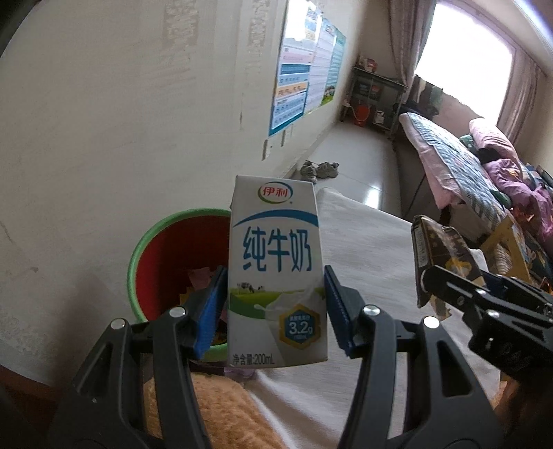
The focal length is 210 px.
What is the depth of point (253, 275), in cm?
10.4
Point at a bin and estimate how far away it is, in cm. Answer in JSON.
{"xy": [165, 255], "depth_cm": 33.6}
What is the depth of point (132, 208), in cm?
34.2
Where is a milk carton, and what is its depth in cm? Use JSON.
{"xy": [276, 273], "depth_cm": 10.6}
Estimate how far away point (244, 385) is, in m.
0.197
